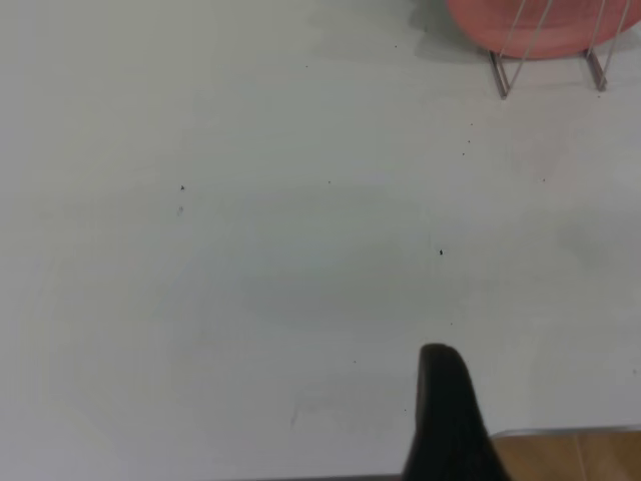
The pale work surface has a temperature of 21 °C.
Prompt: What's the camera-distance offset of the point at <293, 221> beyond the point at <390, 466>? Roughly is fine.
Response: 9 cm

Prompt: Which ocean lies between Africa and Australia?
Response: The Indian Ocean lies between Africa and Australia.

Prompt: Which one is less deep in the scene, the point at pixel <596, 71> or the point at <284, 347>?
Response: the point at <284, 347>

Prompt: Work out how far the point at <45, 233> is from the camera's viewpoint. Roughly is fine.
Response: 49 cm

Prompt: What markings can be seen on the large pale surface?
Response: It has small dark specks and a few faint scuffs scattered across it.

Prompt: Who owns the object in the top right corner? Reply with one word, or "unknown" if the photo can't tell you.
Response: Unknown

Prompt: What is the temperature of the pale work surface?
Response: 21 °C

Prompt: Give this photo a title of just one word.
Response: Tabletop

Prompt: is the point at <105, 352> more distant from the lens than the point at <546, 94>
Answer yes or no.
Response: no

